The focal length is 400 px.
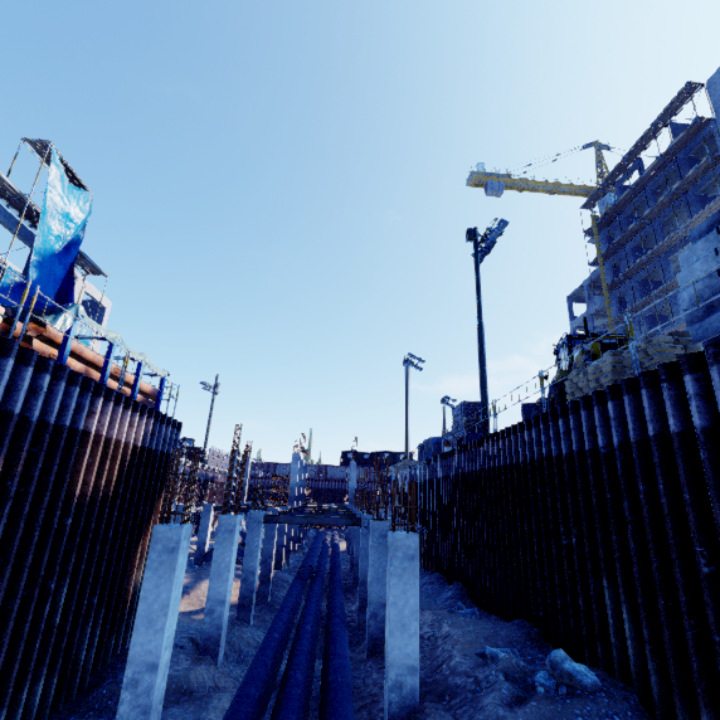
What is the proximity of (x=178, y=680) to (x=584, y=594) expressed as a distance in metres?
10.4

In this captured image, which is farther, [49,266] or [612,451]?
[49,266]

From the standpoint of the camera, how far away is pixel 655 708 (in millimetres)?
6751

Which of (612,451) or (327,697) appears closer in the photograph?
(327,697)

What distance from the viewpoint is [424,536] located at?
2501 cm

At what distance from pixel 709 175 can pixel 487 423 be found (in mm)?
33465

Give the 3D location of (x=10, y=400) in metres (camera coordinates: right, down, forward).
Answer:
(-6.45, 0.77, 7.66)

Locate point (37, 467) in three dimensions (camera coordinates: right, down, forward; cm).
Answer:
(-649, 218, 832)

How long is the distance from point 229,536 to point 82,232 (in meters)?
23.1

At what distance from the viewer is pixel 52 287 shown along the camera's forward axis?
23.5 metres

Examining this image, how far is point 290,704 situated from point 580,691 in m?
5.30

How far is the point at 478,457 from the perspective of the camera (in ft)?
53.4

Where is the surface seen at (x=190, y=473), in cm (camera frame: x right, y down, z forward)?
(-371, 252, 898)

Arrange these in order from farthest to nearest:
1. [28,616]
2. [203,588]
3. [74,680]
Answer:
[203,588]
[74,680]
[28,616]

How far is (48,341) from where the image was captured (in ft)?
32.2

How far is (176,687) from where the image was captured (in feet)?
34.1

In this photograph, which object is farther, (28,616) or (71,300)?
(71,300)

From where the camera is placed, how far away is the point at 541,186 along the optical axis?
66038mm

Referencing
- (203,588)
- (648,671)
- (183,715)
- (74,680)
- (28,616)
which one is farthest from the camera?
(203,588)

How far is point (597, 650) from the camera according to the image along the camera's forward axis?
8.51m

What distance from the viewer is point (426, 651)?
11.4 metres

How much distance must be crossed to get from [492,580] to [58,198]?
2964cm

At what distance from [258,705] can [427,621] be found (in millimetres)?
8109
